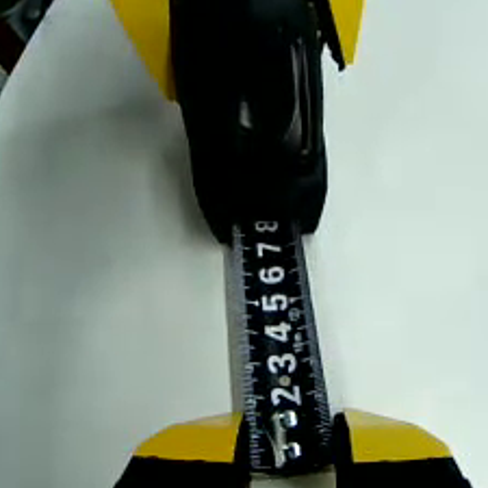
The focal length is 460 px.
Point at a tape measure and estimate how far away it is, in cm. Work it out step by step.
Pixel: (278, 348)
Edge pixels: (238, 352), (318, 342)
Span in pixels = sqrt((318 - 238)^2 + (352 - 342)^2) = 81 px
Physical span: about 2.3 cm
Distance from the camera = focal length * physical span / span in pixels = 460 * 2.3 / 81 = 13.1 cm
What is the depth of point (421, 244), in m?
0.165
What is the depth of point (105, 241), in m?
0.173
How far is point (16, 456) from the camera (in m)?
0.118
